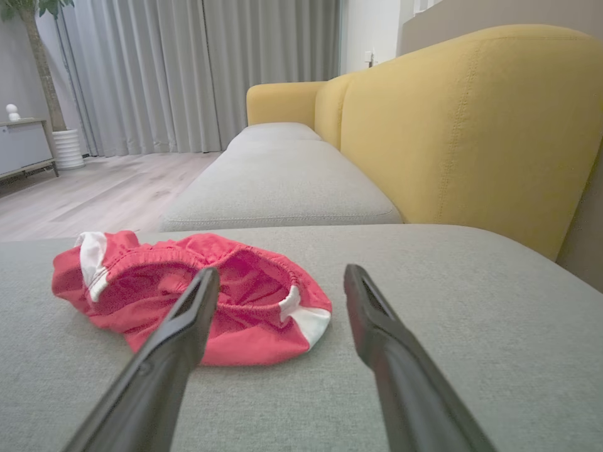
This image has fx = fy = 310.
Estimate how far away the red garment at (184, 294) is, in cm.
26.8
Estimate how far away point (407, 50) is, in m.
1.48
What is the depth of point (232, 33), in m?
3.14
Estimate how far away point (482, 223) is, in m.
0.60
